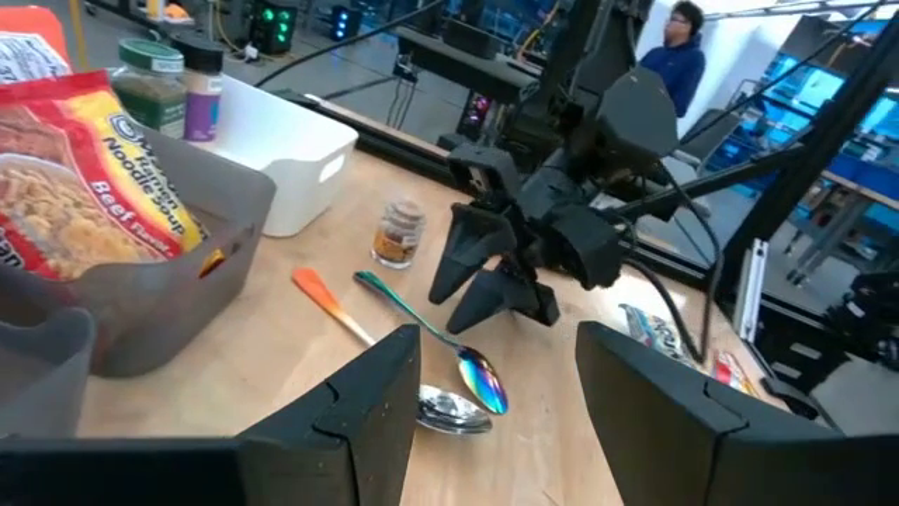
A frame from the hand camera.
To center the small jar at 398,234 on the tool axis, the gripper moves 6.1 centimetres left and 6.6 centimetres down.
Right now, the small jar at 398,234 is 31.3 centimetres from the gripper tips.
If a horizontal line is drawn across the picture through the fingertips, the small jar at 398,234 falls above it.
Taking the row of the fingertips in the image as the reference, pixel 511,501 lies below it.
